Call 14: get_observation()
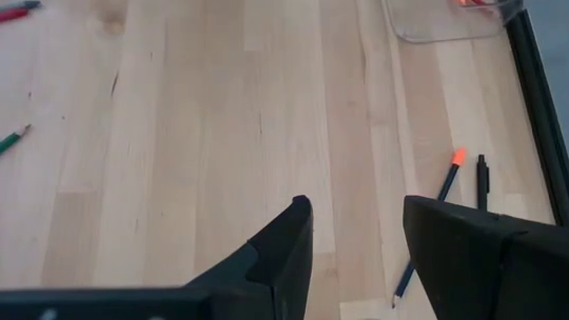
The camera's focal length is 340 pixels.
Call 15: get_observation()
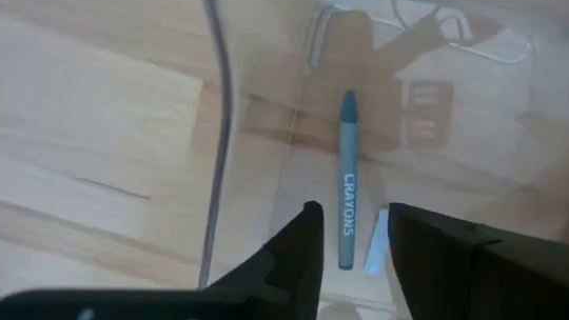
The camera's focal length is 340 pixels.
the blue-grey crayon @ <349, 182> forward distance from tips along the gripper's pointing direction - 4.7 centimetres.
